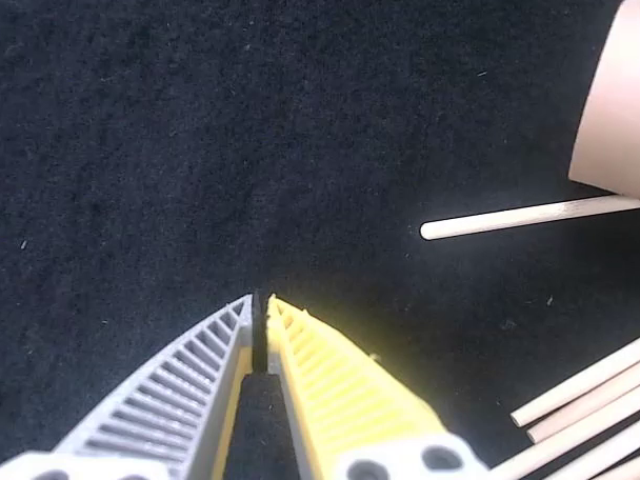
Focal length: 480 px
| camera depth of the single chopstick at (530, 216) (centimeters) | 16.6 |
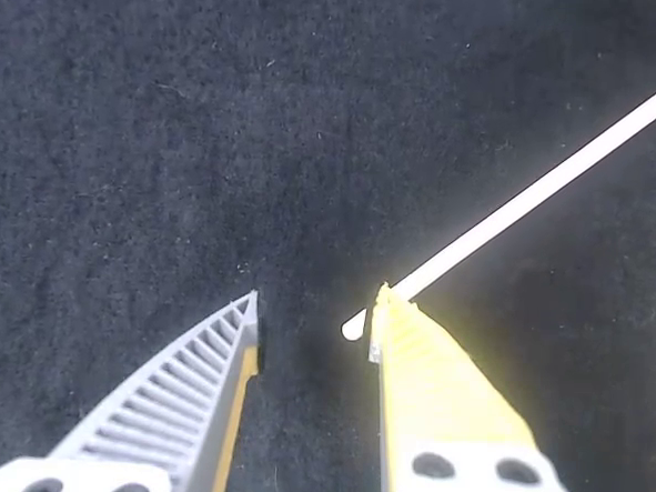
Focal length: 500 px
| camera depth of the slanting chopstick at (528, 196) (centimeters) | 15.3 |
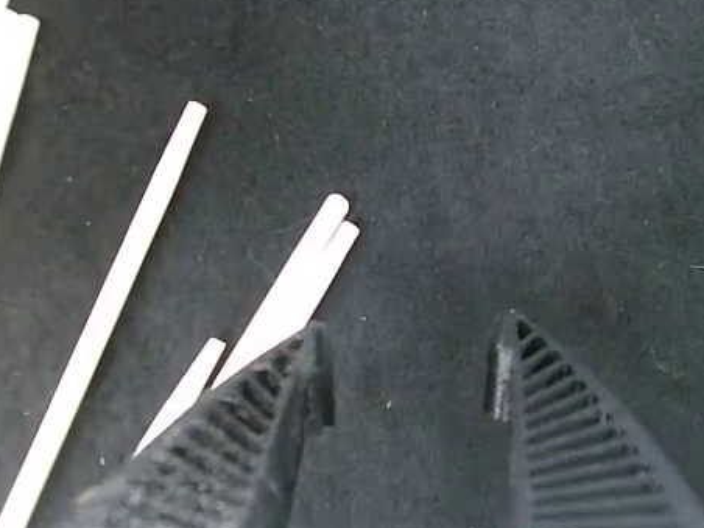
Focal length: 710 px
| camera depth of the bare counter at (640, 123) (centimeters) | 16.7 |
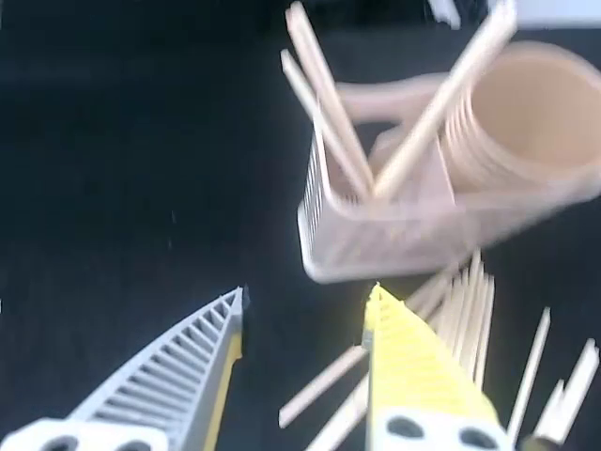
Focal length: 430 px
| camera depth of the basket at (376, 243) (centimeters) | 30.4 |
